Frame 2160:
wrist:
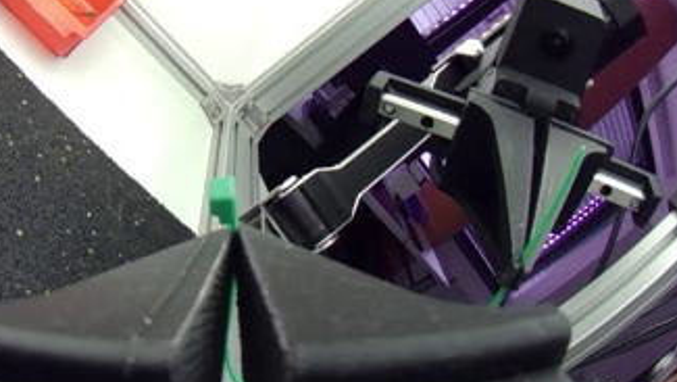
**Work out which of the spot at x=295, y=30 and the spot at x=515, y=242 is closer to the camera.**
The spot at x=515, y=242.

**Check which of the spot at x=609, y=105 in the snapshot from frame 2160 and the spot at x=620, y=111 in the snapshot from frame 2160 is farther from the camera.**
The spot at x=620, y=111 in the snapshot from frame 2160.

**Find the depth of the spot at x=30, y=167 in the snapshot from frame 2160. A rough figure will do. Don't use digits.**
Three hundred forty-seven millimetres.

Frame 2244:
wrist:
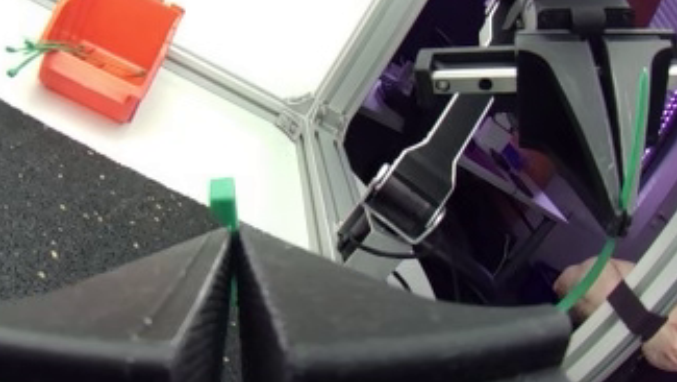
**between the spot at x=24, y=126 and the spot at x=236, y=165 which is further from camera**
The spot at x=236, y=165.

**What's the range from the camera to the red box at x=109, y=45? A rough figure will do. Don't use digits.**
Six hundred forty-three millimetres.

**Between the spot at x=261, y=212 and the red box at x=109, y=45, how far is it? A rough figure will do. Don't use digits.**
Three hundred sixty-three millimetres.

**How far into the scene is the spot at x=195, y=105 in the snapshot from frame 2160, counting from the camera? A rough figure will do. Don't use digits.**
Seven hundred ninety-five millimetres.

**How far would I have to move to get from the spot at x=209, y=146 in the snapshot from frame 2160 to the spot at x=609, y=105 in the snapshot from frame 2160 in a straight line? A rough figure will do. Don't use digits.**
Two thousand three hundred twenty-eight millimetres.

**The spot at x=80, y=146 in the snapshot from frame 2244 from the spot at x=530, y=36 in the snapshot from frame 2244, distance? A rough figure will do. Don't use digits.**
Four hundred thirty-three millimetres.

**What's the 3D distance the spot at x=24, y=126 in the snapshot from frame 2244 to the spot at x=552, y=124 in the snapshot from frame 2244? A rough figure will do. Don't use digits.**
Four hundred sixty-two millimetres.

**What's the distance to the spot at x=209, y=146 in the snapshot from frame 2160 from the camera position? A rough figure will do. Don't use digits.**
Seven hundred forty-six millimetres.

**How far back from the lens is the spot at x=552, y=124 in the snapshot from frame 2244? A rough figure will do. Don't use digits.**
One hundred ninety millimetres.

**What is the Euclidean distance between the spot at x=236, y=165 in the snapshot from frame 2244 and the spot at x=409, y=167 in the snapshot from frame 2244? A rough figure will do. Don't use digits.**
Two hundred seventy-four millimetres.

